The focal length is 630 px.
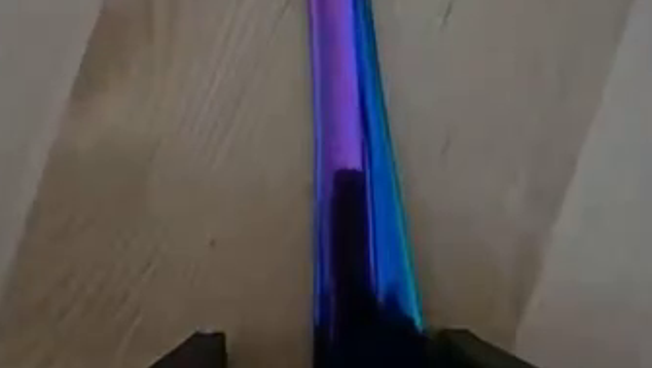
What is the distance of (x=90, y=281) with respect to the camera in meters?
0.102

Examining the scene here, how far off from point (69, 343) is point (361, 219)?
2.11 inches

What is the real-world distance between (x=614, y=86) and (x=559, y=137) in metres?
0.012

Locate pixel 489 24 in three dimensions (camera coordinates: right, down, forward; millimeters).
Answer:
(26, -25, 107)

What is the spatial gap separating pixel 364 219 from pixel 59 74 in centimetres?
5.6

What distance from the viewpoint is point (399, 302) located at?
97 millimetres

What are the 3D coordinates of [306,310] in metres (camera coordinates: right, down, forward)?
(-0.003, 0.021, 0.102)

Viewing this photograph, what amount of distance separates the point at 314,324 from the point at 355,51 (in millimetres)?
43

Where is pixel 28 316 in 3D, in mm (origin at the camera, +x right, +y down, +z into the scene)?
(-51, 22, 102)

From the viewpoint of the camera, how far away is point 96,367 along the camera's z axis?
0.102 meters

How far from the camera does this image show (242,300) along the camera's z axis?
0.339 ft

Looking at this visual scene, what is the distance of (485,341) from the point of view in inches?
4.12

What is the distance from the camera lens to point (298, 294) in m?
0.102

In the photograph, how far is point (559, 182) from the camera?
106 mm

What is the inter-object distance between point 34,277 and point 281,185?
4.5 cm

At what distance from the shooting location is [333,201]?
9.8 cm

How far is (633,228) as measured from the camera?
10.6cm
